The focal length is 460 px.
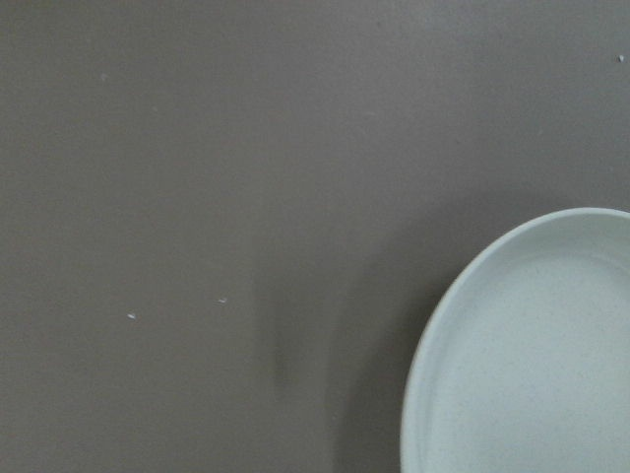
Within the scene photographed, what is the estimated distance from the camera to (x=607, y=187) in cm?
25.3

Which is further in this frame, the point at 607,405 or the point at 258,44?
the point at 607,405

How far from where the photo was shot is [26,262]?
179 mm

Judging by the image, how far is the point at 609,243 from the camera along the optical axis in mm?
229

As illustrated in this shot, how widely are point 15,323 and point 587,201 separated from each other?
27.9cm

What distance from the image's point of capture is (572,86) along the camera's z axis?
9.93 inches

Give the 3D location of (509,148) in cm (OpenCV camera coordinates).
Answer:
(10.1, -4.7, 23.8)

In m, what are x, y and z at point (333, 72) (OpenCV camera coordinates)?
(0.008, -0.079, 0.217)

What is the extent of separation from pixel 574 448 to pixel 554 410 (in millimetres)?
22

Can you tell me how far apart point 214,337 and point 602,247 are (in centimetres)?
19.5

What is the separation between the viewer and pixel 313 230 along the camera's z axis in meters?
0.21

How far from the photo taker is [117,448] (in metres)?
0.18

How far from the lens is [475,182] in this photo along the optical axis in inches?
9.13

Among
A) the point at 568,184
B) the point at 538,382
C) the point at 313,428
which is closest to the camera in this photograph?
the point at 313,428

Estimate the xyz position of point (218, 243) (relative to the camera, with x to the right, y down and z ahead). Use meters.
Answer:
(-0.042, 0.002, 0.198)

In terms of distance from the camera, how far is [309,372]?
20.3 cm

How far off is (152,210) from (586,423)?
23.3 cm

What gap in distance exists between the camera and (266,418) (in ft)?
0.65

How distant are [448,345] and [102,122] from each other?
180 millimetres

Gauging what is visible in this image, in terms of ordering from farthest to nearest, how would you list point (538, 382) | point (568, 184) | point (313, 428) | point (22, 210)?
1. point (568, 184)
2. point (538, 382)
3. point (313, 428)
4. point (22, 210)

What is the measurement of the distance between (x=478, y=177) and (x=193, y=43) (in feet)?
0.49

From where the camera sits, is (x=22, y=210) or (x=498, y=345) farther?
(x=498, y=345)
